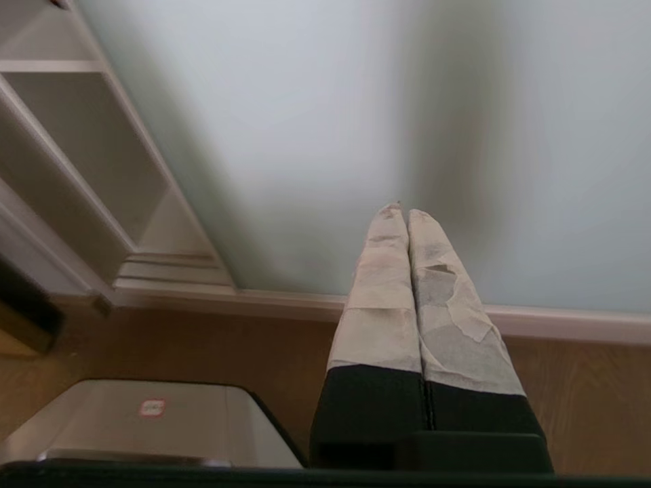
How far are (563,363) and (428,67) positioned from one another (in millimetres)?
644

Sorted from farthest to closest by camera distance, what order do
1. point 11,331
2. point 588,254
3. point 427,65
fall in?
point 11,331 > point 588,254 > point 427,65

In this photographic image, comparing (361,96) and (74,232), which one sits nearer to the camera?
(361,96)

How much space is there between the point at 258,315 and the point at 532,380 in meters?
0.58

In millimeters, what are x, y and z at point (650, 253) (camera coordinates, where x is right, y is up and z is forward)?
(502, -14, 632)

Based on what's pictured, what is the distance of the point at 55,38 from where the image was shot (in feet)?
2.11

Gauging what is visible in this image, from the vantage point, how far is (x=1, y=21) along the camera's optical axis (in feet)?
2.19

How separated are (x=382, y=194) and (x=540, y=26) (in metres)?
0.29

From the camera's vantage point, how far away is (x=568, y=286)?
73.7cm

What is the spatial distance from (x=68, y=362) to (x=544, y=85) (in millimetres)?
1017

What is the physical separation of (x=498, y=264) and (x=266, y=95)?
465mm

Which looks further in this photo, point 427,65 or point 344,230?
point 344,230

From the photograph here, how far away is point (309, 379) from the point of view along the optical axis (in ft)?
2.87

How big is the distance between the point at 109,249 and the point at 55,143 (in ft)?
0.80

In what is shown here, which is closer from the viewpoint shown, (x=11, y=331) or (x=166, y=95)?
(x=166, y=95)

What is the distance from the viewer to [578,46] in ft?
1.36

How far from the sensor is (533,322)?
0.83 m

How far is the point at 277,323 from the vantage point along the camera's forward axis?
0.96 metres

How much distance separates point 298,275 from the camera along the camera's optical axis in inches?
33.09

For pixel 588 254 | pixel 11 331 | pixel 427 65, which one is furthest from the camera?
pixel 11 331

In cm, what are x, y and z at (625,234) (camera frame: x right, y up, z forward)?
(44.4, 1.4, 60.9)

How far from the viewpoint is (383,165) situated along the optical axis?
0.58 m

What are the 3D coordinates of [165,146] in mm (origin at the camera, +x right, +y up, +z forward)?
(-214, 132, 611)
